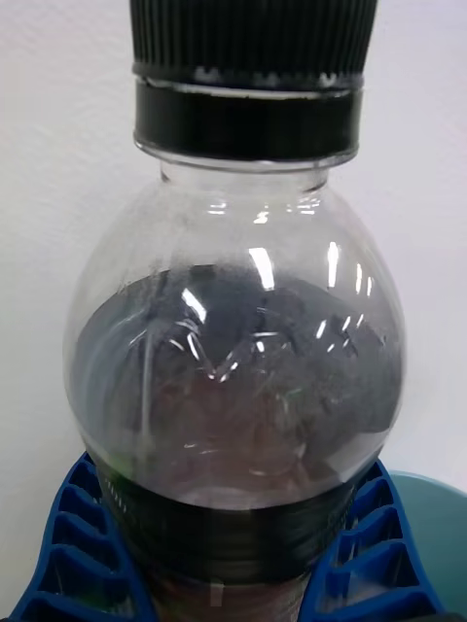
* **depth of the spot at (406,237) (centimetres):** 25
* **the spot at (436,514) camera depth (centimetres):** 31
* **Distance (the spot at (399,451), the spot at (415,327)) (centimetres):** 13
* **camera depth of the spot at (425,251) (centimetres):** 26
* **Euclidean distance the spot at (364,175) to the spot at (425,251) (centimetres):** 8
* **closer: the spot at (399,451) or the spot at (392,179):** spot at (392,179)
